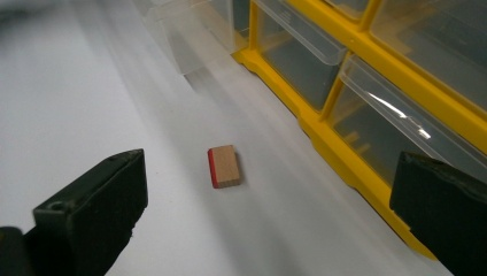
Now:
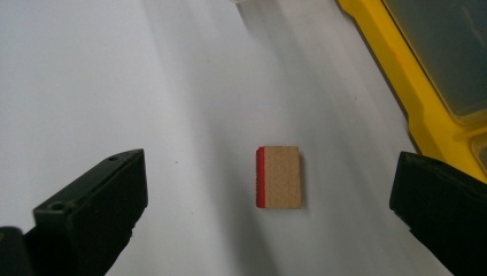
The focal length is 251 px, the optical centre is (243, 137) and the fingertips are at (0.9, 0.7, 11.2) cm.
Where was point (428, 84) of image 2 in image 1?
[298, 96]
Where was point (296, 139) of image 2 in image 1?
[234, 144]
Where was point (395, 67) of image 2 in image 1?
[281, 92]
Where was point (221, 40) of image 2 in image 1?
[178, 98]
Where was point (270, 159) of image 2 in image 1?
[216, 154]
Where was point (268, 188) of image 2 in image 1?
[217, 171]
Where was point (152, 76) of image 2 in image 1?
[134, 125]
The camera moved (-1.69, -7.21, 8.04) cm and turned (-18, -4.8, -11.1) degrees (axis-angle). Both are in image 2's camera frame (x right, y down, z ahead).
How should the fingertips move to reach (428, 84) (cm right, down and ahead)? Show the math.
In image 1: (298, 96)
Lens distortion: small
Without the rotation = (298, 96) rotated by (18, 4.8, 11.1) degrees = (344, 22)
Parallax in x = 344 - 428 = -84 px
Pixels from centre = 344 - 243 = 101 px
Depth = (focal length · move right - pixels from centre · move ahead) / parallax = (251 · (-1.69) - 101 · 8.04) / (-84) = (-424.19 - 812.04) / (-84) = -1236.23 / (-84) = 14.7 cm
Right of the camera ≈ 11.0 cm
Down from the camera ≈ -3.2 cm
From the fingertips = (right, down, depth) - fingertips = (11.0, -3.2, 14.7) - (0.9, 0.7, 11.2) = (10.1, -3.9, 3.5) cm
Is that point where the fingertips would close? no
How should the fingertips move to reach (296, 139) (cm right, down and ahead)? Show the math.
In image 1: (234, 144)
Lens distortion: small
Without the rotation = (234, 144) rotated by (18, 4.8, 11.1) degrees = (262, 64)
Parallax in y = 64 - 139 = -75 px
Pixels from centre = 64 - 137 = -73 px
Depth = (focal length · move down - pixels from centre · move ahead) / parallax = (251 · (-7.21) - (-73) · 8.04) / (-75) = (-1809.71 - (-586.92)) / (-75) = -1222.79 / (-75) = 16.3 cm
Right of the camera = (x - centre x) · depth / focal length = (296 - 243) · 16.3 / 251 = 3.4 cm
Down from the camera = (y - centre y) · depth / focal length = (139 - 137) · 16.3 / 251 = 0.1 cm
From the fingertips = (right, down, depth) - fingertips = (3.4, 0.1, 16.3) - (0.9, 0.7, 11.2) = (2.5, -0.6, 5.1) cm
Is that point where the fingertips would close? no
